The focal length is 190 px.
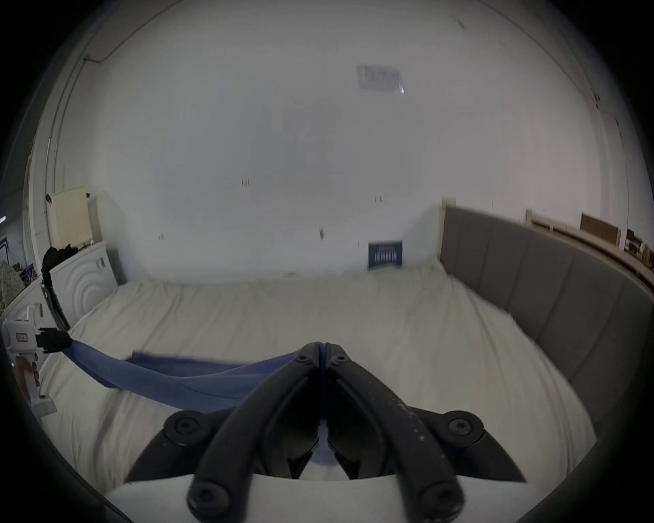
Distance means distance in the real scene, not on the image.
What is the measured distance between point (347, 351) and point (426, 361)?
188 millimetres

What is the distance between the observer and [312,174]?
0.809 meters

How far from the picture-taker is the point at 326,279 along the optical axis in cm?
83.4

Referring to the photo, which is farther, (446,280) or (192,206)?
(192,206)

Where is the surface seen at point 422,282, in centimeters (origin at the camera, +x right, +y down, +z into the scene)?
(38.5, 8.2, 71.8)

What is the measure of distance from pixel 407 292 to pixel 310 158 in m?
0.693

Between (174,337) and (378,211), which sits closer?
(174,337)

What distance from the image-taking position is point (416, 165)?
2.603 ft

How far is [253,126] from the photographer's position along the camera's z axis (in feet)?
2.334

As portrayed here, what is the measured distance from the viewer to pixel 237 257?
93.9 centimetres

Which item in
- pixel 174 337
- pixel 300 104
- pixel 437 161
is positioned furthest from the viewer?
pixel 437 161

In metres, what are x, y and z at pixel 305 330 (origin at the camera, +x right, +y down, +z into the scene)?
(-0.062, 0.192, 0.522)

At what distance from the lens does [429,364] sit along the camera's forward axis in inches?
13.98

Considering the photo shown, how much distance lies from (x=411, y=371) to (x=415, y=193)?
79.1 centimetres

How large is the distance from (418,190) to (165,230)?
1406 millimetres

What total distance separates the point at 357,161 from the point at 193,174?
0.819 m

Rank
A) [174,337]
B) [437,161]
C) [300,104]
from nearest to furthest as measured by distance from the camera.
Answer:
[174,337]
[300,104]
[437,161]

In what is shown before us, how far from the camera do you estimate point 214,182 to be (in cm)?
79.8

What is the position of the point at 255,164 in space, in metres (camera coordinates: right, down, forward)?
(-0.330, -0.447, 0.782)

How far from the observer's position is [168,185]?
0.777 metres

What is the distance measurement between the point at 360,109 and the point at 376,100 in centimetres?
9.5

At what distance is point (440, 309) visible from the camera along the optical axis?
52.8cm

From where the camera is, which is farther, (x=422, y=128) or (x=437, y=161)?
(x=437, y=161)
